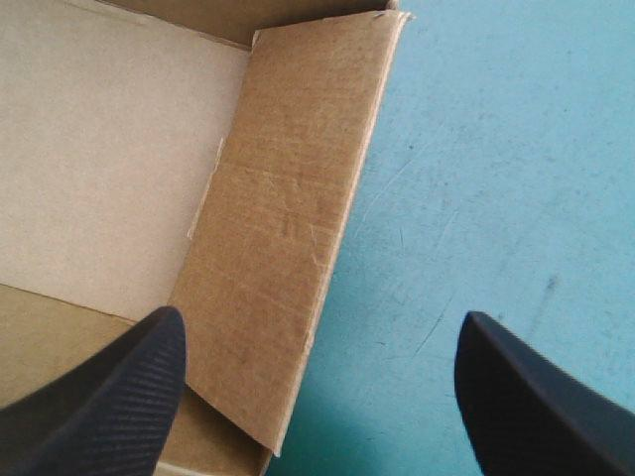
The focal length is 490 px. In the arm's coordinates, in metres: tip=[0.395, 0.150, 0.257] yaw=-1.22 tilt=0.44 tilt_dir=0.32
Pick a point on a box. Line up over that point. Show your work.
Box: pixel (184, 138)
Spot straight below the gripper: (316, 315)
Error right in the picture ≈ -0.077 m
Error up in the picture ≈ 0.088 m
Picture right, in the arm's axes = (cos(yaw), sin(yaw)) = (cos(-1.22), sin(-1.22)) = (0.344, -0.939)
Picture up, in the arm's axes = (-sin(yaw), cos(yaw)) = (0.939, 0.344)
Move = error right * picture right + error up * picture up = -0.077 * (0.344, -0.939) + 0.088 * (0.939, 0.344) = (0.056, 0.103) m
New position = tip + move = (0.395, 0.150) + (0.056, 0.103) = (0.451, 0.253) m
Length of the move = sqrt(0.056^2 + 0.103^2) = 0.117 m
Lined up before the move (within 0.02 m)? 0.117 >= 0.02, so no
